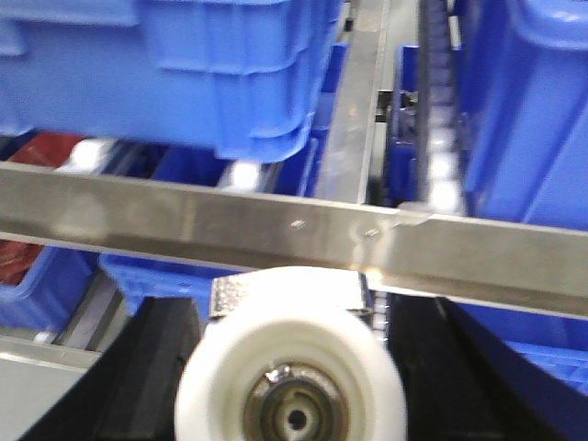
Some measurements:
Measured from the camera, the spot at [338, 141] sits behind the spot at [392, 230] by 3 inches.
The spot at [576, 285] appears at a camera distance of 13 inches.
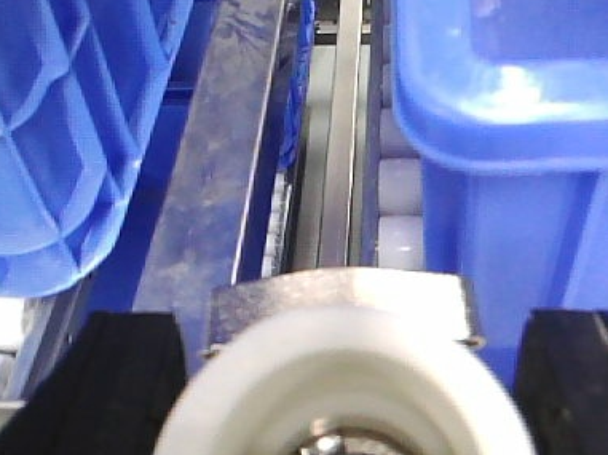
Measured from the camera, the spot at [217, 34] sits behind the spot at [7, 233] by 2 inches.
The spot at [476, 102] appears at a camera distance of 6 inches.
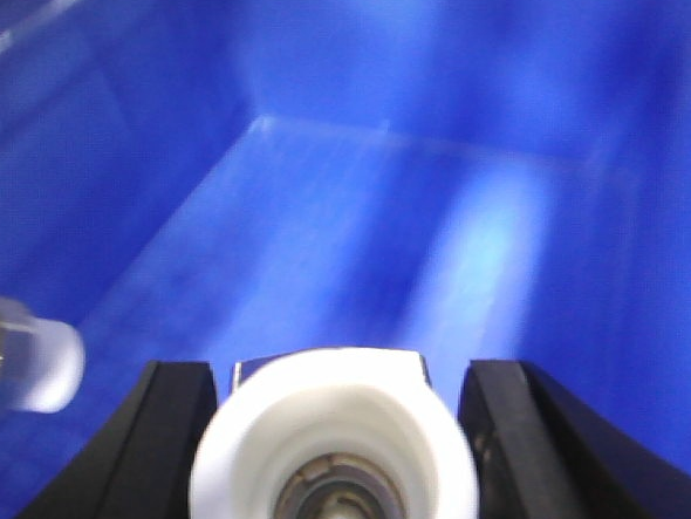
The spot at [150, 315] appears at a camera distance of 13 inches.
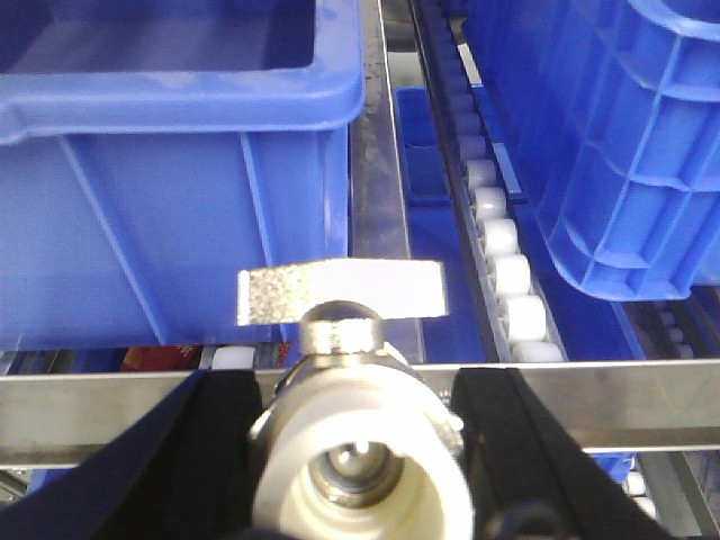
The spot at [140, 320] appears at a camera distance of 12 inches.
